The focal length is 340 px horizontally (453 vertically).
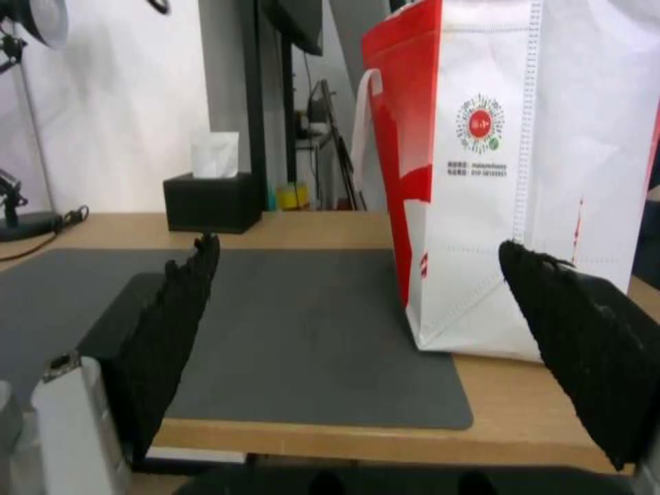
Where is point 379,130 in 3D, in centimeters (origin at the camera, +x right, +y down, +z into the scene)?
(6.4, -11.2, 42.7)

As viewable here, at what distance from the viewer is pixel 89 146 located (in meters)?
0.98

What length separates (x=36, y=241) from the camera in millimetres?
787

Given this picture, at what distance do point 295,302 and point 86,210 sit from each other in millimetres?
786

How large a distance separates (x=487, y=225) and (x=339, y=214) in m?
0.57

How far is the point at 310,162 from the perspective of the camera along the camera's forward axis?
2.10 meters

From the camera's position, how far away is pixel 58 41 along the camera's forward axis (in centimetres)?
77.9

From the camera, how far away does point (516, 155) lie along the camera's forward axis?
0.34 m

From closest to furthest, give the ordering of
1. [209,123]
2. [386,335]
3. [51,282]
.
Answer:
[386,335] → [51,282] → [209,123]

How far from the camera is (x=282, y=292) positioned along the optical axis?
545 millimetres

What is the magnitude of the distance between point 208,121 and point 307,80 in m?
2.26

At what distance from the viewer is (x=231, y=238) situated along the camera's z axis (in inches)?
30.23

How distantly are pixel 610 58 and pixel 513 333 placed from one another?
218mm

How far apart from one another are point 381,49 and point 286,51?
3.767 feet

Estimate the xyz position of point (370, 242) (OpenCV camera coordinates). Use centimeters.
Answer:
(8.7, -0.8, 72.0)

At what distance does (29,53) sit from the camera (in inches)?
36.57

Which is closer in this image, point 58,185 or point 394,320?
point 394,320

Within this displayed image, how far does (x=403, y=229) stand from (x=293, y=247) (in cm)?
35.4

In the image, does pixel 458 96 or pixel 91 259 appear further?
pixel 91 259

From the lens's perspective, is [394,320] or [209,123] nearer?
[394,320]

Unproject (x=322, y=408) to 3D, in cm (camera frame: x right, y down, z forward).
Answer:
(-0.7, 12.5, 34.6)

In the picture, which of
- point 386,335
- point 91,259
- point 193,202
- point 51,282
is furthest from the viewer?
point 193,202

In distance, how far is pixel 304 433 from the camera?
0.33 meters
